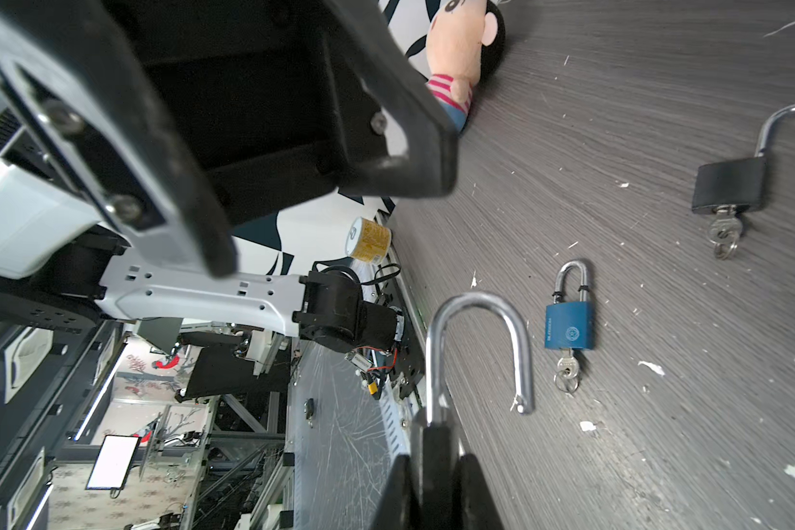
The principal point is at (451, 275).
<question>Where would the padlock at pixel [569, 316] be in the camera's coordinate system (x right, y down, z forward)? Give x, y, z in inches.</question>
<answer>(4.2, 0.9, 10.1)</answer>
